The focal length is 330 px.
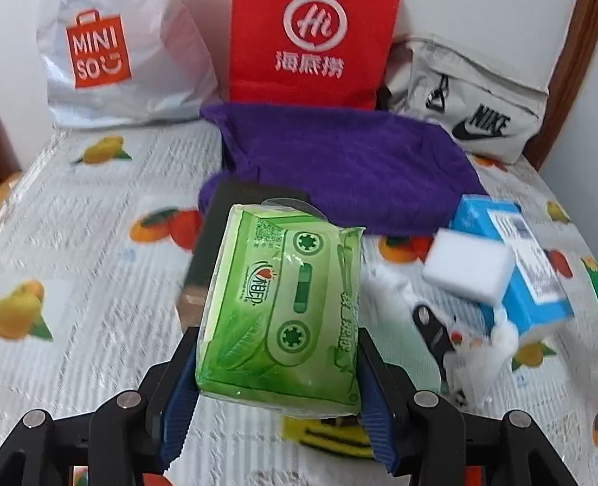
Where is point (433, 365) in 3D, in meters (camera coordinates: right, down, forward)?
(0.095, 0.084, 0.207)

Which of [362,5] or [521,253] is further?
[362,5]

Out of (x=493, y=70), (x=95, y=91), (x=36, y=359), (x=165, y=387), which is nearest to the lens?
(x=165, y=387)

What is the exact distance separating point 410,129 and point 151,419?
0.506m

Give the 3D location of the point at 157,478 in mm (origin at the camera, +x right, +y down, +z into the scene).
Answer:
(-88, 151, 160)

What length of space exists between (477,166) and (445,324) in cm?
38.0

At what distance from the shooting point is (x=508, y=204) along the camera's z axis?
0.332 meters

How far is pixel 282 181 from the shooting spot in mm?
366

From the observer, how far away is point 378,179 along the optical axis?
1.328 ft

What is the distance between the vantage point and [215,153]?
1.292ft

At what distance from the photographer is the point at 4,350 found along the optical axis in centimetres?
18.2

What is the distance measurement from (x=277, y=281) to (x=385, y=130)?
16.99 inches

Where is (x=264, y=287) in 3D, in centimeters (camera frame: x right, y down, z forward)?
(-1.1, 1.4, 10.2)

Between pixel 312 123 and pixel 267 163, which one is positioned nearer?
pixel 267 163

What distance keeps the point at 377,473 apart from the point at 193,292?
17.6cm

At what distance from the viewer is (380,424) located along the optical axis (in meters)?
0.074

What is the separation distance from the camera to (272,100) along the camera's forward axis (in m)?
0.467

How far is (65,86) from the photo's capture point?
326 millimetres

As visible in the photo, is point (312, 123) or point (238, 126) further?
point (312, 123)

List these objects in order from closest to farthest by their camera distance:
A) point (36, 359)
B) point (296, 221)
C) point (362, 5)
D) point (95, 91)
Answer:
point (296, 221), point (36, 359), point (95, 91), point (362, 5)

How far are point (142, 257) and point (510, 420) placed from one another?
28.8 cm

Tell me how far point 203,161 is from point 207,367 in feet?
1.087

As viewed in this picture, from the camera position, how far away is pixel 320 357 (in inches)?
3.71
